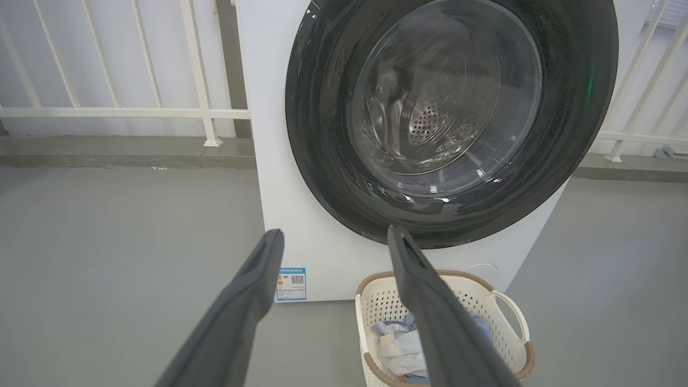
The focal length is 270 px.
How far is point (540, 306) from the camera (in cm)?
64.7
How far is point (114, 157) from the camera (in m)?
1.083
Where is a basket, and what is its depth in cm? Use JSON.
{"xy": [380, 307], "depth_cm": 56.6}
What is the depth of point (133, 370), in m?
0.465
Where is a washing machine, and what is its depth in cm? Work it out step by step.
Pixel: (428, 102)
Opposite edges: (255, 150), (586, 150)
Apparent size = 586 - 255 = 331 px
True size: about 52.1 cm
Distance = focal length * true size / apparent size = 270 * 52.1 / 331 = 42.5 cm
